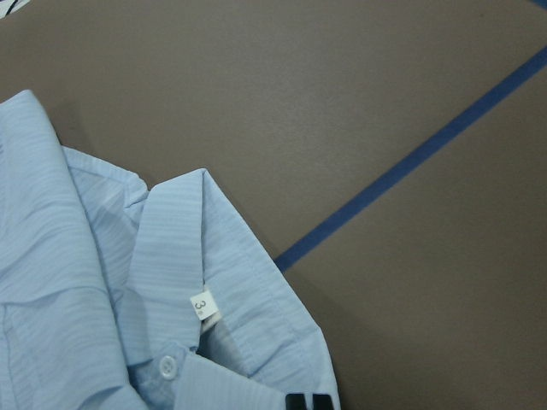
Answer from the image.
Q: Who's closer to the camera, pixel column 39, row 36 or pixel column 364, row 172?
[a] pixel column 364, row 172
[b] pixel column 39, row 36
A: [a]
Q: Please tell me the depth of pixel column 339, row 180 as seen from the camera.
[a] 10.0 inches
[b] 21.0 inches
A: [a]
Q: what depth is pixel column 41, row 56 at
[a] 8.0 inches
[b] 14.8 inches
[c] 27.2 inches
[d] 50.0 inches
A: [b]
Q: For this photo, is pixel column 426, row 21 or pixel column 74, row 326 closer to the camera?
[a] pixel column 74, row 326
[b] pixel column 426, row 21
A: [a]
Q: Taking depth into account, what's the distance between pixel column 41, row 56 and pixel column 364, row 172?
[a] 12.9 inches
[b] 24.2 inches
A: [a]
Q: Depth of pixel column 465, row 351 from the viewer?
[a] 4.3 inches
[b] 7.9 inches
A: [b]
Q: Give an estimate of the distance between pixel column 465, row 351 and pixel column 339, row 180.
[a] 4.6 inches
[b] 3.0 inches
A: [a]
